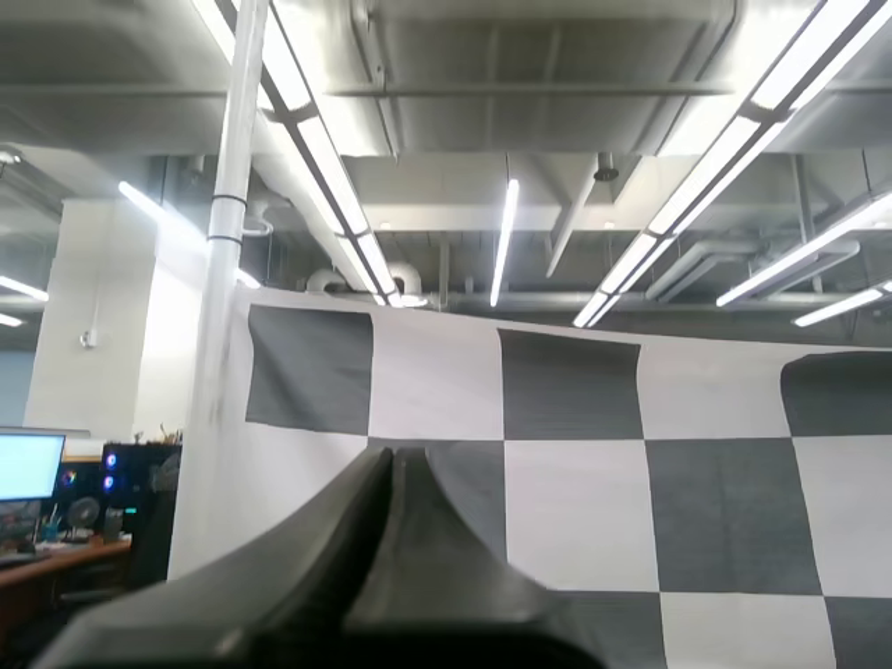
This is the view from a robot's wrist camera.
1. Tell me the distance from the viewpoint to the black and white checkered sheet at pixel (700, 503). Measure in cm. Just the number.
58.0
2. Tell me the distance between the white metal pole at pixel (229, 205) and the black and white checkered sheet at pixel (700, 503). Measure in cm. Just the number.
65.9
